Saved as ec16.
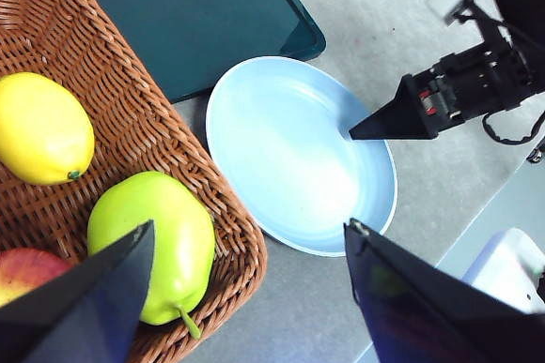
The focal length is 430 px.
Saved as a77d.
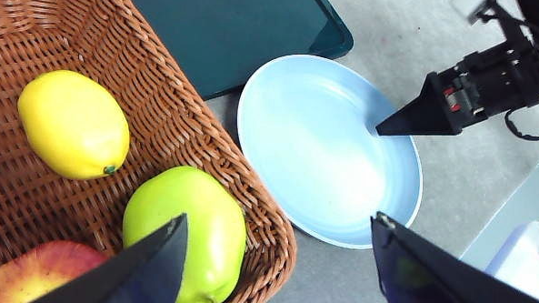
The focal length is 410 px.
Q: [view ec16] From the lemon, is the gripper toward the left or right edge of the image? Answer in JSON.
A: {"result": "right"}
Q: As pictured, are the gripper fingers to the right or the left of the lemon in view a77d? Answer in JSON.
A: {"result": "right"}
